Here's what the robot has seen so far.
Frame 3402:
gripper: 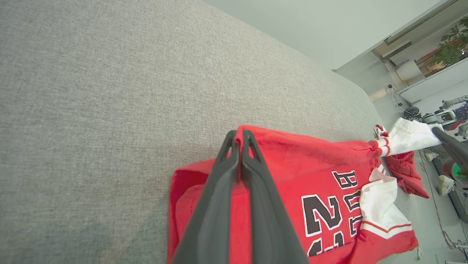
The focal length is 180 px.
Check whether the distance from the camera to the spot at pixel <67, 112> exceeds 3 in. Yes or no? Yes.
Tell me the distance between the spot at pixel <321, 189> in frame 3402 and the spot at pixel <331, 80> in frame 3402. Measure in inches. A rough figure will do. Roughly 12 in.
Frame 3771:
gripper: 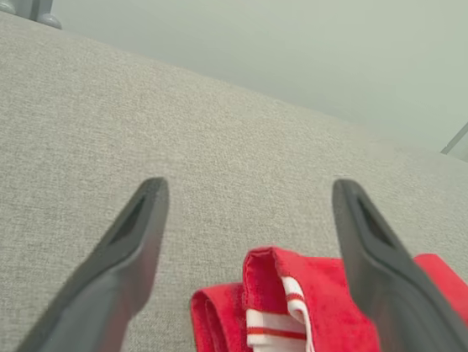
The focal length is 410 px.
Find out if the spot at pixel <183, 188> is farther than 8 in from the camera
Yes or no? Yes.
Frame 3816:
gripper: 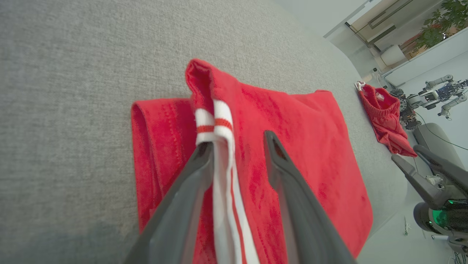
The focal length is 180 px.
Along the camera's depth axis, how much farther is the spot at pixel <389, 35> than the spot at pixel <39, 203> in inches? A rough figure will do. Roughly 118 in.
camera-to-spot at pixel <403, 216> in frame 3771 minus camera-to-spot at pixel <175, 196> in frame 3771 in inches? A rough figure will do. Roughly 4 in.
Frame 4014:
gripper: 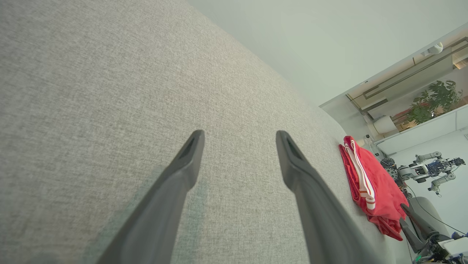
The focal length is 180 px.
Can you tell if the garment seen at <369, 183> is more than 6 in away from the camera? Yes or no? Yes.
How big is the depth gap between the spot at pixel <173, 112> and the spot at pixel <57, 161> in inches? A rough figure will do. Roughly 2 in.
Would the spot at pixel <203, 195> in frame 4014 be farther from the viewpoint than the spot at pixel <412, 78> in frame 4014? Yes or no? No.
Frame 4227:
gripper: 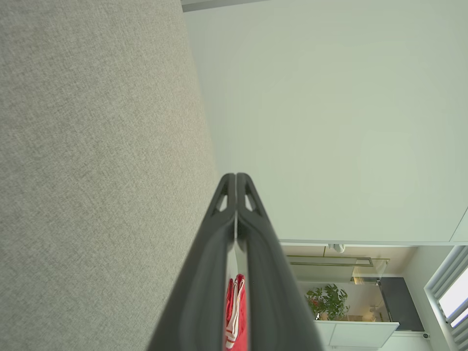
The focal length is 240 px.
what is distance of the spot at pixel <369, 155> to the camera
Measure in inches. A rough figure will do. Roughly 32 in.
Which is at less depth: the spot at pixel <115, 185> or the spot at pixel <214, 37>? The spot at pixel <115, 185>.
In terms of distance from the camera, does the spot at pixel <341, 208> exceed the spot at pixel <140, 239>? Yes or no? Yes.
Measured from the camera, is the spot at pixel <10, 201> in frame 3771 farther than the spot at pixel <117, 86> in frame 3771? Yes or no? No.
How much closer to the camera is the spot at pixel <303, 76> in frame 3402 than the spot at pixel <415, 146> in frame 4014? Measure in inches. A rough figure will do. 89 in.
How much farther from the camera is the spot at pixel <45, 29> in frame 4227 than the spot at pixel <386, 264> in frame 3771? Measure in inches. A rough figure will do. 2 in.
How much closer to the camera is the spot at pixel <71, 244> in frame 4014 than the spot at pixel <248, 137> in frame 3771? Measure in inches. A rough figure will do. 11 in.
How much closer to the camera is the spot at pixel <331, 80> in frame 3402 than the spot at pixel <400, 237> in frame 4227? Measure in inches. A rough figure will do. 22 in.
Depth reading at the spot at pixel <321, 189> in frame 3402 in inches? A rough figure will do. Roughly 9 in.
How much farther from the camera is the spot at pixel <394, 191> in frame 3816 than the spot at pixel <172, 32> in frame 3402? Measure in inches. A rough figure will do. 6 in.
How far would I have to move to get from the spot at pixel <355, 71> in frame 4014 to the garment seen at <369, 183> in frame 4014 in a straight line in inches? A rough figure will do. Roughly 23 in.
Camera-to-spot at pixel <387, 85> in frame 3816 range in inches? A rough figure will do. Roughly 102 in.
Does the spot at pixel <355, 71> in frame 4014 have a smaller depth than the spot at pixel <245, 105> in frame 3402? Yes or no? No.
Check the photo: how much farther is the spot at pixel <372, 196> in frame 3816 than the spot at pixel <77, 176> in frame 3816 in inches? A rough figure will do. Roughly 8 in.
